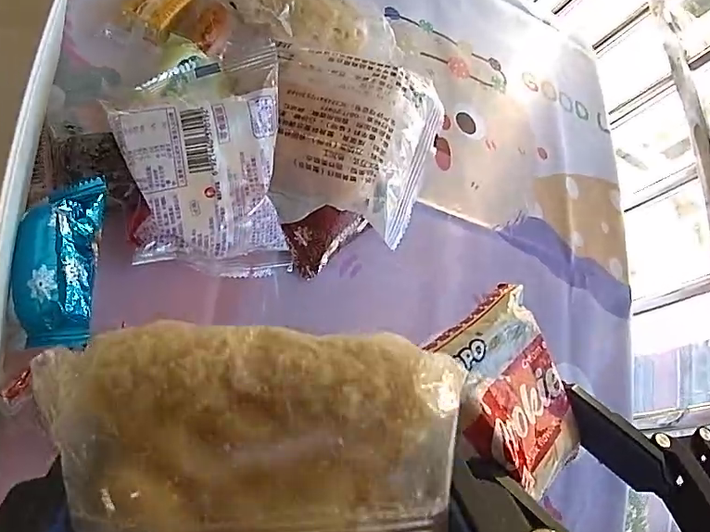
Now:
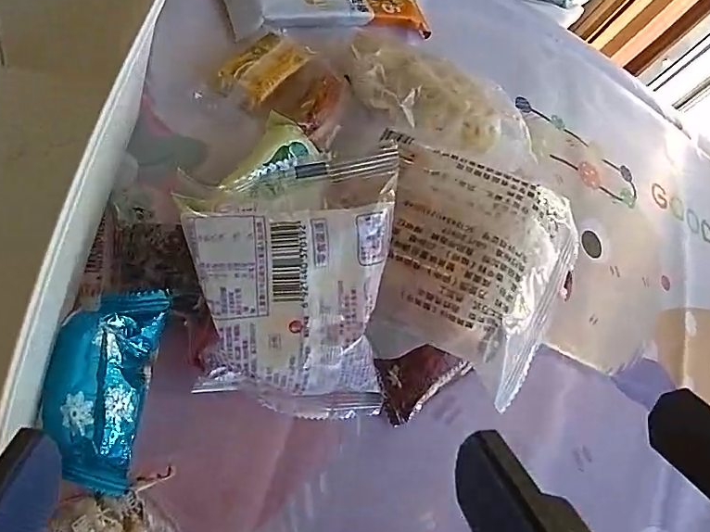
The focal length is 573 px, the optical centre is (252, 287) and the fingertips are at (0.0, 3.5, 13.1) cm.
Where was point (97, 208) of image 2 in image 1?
[37, 133]
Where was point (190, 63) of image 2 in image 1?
[98, 7]
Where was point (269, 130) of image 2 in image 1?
[170, 50]
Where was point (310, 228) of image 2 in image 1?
[211, 112]
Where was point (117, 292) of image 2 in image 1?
[60, 191]
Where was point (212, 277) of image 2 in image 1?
[138, 160]
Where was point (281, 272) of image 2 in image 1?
[192, 149]
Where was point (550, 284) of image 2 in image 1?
[420, 143]
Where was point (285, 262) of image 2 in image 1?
[195, 141]
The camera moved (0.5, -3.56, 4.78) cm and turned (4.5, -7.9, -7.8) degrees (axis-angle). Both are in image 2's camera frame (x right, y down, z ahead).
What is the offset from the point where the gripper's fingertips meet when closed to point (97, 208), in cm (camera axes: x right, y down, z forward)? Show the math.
Match in image 1: (37, 133)
Lens distortion: too large to triangulate
Depth by eye ~ 21.7 cm
Right of the camera ~ -6.1 cm
Down from the camera ~ -3.1 cm
Offset = (right, down, depth) - fingertips = (-6.1, -3.1, 21.7) - (0.0, 3.5, 13.1) = (-6.1, -6.6, 8.6) cm
Between the fingers? no
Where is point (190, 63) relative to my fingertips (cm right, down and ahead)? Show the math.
Match in image 1: (98, 7)
Lens distortion: too large to triangulate
Depth by eye ~ 28.3 cm
Right of the camera ~ -3.3 cm
Down from the camera ~ -11.8 cm
Offset = (right, down, depth) - fingertips = (-3.3, -11.8, 28.3) - (0.0, 3.5, 13.1) = (-3.3, -15.3, 15.2) cm
Between the fingers? no
